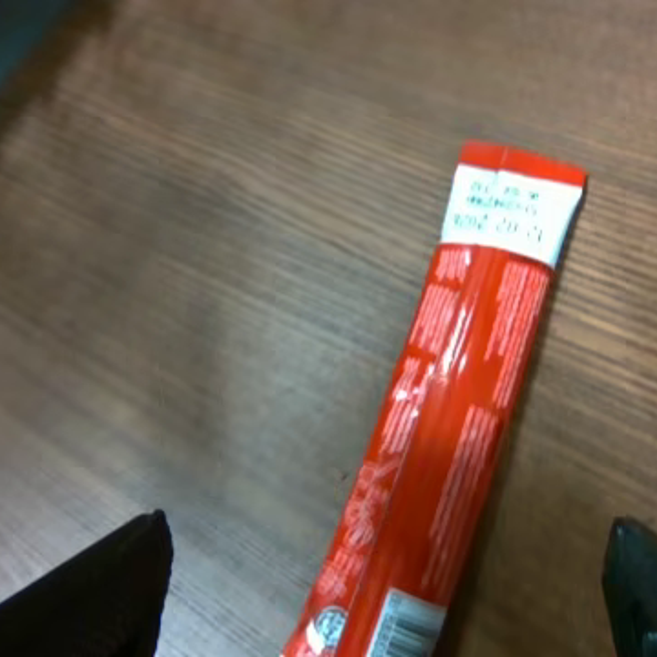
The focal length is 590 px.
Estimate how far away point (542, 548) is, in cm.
12.9
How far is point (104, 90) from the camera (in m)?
0.230
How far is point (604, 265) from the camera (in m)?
0.149
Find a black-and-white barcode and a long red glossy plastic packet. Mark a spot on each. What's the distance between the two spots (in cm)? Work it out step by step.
Black-and-white barcode: at (411, 621), depth ≈ 12.2 cm
Long red glossy plastic packet: at (382, 594), depth ≈ 12.3 cm
Offset in the image plane ≈ 0.8 cm
Depth offset = 12.3 - 12.2 = 0.1 cm
Distance = √(offset in the image plane² + depth offset²) = √(0.8² + 0.1²) = 0.8 cm
